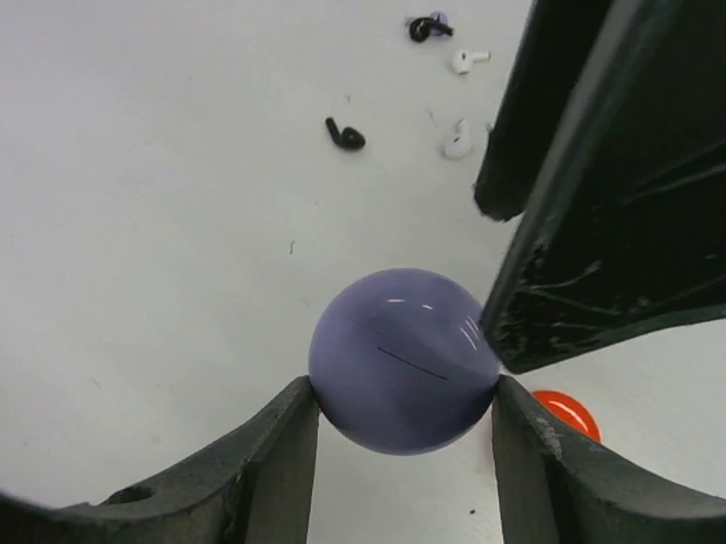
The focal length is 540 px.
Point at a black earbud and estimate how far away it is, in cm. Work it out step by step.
Location: (348, 140)
Opposite edges: (327, 128), (363, 146)
Size in the image = sqrt((363 - 327)^2 + (146 - 128)^2) = 40 px
Actual size ≈ 2.7 cm
Distance = focal length * actual size / size in the image = 540 * 2.7 / 40 = 36.5 cm
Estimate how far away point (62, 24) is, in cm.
37.5
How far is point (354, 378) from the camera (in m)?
0.13
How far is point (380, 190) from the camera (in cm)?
33.0
